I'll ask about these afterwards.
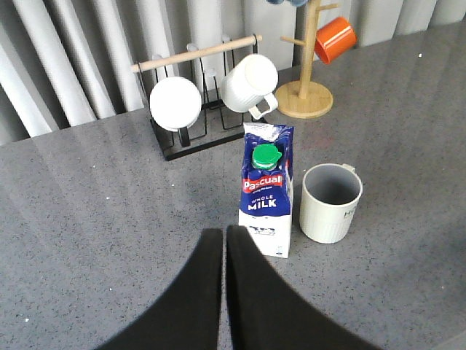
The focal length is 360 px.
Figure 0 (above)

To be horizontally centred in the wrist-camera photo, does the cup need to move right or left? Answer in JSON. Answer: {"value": "left"}
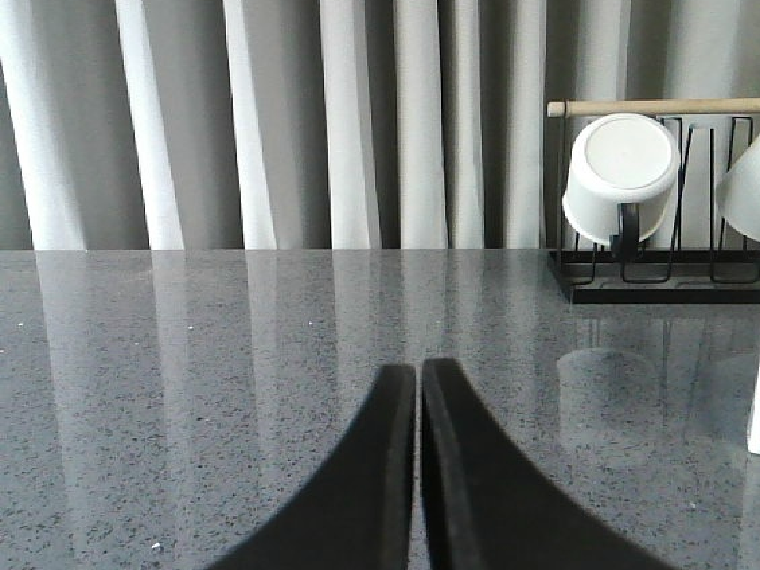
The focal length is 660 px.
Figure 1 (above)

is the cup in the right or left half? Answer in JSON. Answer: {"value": "right"}
